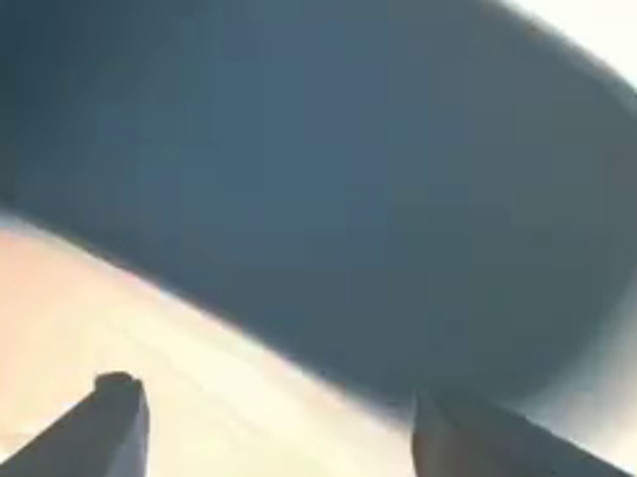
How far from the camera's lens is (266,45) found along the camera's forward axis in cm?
19.5

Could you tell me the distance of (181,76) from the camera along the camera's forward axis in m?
0.198

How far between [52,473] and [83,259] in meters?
0.145

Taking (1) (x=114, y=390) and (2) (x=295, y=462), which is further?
(2) (x=295, y=462)

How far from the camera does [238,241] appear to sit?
198mm

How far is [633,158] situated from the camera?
0.179 m

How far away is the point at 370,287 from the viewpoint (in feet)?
0.629

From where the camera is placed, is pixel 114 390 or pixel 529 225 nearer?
pixel 114 390

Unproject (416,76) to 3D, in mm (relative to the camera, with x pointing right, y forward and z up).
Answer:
(21, 190, 35)

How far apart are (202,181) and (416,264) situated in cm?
5.3

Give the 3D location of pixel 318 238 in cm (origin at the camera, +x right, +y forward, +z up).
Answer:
(-0.1, 19.4, 0.0)

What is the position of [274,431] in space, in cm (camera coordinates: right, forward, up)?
(-1.1, 19.8, -4.6)

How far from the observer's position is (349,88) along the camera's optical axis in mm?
192

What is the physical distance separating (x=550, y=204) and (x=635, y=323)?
29 millimetres

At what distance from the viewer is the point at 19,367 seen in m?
0.216

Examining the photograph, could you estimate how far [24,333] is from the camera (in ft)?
0.709

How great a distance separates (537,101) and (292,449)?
3.73 inches

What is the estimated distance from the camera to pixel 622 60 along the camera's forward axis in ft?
0.592

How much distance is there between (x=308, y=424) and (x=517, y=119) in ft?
0.269

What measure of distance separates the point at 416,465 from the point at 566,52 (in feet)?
0.354

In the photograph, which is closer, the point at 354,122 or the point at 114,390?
the point at 114,390
